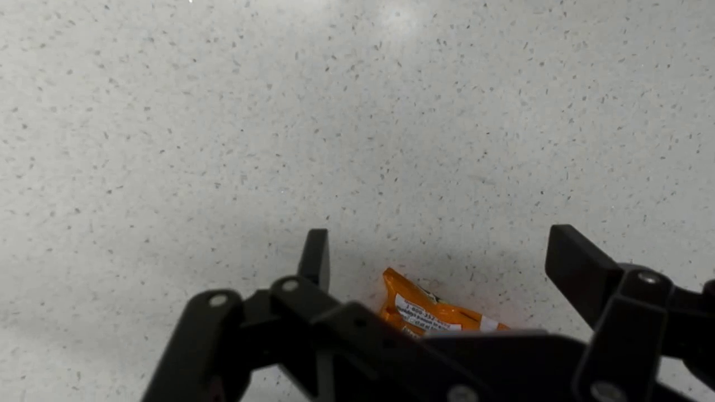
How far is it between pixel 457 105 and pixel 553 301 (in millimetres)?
146

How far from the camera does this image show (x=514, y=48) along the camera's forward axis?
9.25 inches

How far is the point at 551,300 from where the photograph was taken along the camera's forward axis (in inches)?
10.64

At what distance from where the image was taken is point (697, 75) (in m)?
0.251

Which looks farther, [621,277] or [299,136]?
[299,136]

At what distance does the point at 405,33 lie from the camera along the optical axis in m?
0.226

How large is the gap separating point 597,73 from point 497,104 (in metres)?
0.064

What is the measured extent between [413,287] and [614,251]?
143 mm

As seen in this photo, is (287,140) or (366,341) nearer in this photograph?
(366,341)

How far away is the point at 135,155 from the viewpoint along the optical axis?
0.222 metres

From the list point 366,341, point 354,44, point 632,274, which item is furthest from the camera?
point 354,44

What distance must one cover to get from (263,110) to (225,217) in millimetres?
65

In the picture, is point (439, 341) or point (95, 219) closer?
point (439, 341)

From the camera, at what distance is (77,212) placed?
224 millimetres

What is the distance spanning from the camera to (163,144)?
0.730 ft

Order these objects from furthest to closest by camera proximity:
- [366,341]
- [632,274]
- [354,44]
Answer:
1. [354,44]
2. [632,274]
3. [366,341]

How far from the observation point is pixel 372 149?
9.31 inches

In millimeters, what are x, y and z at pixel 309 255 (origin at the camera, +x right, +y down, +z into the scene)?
(-17, 20, 136)

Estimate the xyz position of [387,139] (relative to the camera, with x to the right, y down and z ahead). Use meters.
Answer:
(0.015, -0.033, 0.237)

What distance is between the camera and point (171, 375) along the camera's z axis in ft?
0.266

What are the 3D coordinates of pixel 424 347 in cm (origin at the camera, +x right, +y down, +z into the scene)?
(1.2, 3.0, 8.0)

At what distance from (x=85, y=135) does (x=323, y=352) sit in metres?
0.197

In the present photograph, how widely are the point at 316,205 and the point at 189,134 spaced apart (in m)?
0.080
